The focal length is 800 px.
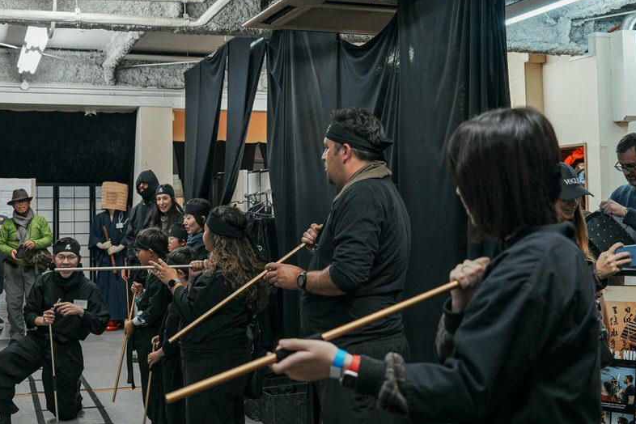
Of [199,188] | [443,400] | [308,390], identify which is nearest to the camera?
[443,400]

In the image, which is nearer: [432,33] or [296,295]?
[432,33]

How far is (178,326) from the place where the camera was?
3918 mm

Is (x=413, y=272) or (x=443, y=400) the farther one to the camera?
(x=413, y=272)

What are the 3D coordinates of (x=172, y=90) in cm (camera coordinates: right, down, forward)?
(-176, -148, 955)

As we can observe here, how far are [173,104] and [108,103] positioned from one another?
0.78 m

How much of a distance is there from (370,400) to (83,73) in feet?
24.1

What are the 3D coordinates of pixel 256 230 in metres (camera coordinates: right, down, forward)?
(-0.38, 0.11, 4.95)

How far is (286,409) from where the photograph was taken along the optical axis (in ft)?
16.2

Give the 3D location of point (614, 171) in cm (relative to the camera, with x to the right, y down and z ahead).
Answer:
(260, -36, 733)

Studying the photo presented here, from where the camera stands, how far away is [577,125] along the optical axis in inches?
298

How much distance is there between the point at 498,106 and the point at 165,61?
653 cm

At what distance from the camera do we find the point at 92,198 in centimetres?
1012

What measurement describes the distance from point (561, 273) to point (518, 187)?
167 mm

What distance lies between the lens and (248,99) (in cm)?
574

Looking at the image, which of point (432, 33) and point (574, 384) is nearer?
point (574, 384)

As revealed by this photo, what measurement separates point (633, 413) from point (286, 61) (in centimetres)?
293

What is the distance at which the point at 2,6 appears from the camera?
5.79m

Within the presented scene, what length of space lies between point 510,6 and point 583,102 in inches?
71.1

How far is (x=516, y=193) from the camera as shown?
1.45 meters

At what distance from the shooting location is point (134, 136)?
9809 millimetres

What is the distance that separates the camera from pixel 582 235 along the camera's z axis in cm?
314

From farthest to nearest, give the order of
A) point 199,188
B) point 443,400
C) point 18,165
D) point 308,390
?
point 18,165 → point 199,188 → point 308,390 → point 443,400
